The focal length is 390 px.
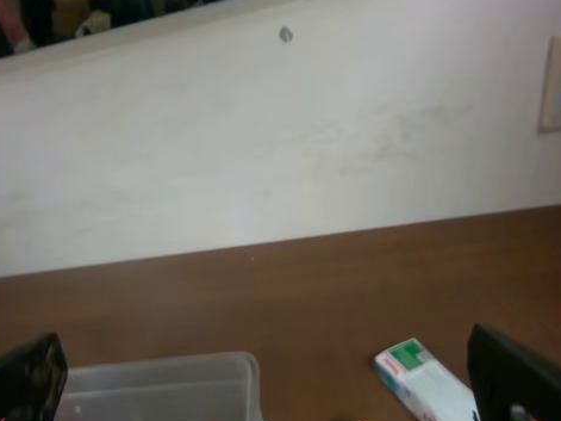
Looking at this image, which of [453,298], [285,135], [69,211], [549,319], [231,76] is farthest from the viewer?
[69,211]

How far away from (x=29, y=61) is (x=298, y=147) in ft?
1.41

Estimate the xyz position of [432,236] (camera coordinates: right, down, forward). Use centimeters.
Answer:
(24.2, 4.2, 63.8)

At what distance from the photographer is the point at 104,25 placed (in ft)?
1.76

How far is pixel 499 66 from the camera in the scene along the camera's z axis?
550mm

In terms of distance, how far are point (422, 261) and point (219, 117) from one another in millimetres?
374

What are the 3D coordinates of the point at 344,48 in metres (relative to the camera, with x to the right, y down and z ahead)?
(0.088, -0.223, 0.540)

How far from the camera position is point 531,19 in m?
0.52

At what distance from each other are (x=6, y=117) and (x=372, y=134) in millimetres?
589

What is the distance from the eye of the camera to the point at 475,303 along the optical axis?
50.1cm

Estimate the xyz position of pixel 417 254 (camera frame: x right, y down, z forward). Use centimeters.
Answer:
(20.7, 6.7, 60.5)

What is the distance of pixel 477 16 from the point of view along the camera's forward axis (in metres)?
0.52

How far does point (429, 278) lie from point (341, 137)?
0.791ft

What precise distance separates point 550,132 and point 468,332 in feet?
1.11

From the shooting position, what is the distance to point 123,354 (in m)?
0.51

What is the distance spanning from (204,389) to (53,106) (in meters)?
0.49

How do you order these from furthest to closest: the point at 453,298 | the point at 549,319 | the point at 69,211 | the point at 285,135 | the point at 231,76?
the point at 69,211 > the point at 285,135 > the point at 231,76 > the point at 453,298 > the point at 549,319

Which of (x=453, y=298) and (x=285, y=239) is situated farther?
(x=285, y=239)

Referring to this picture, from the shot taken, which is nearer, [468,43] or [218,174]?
[468,43]

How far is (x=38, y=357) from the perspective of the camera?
7.4 centimetres

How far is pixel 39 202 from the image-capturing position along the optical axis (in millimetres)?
674

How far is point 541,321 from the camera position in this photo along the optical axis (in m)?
0.46
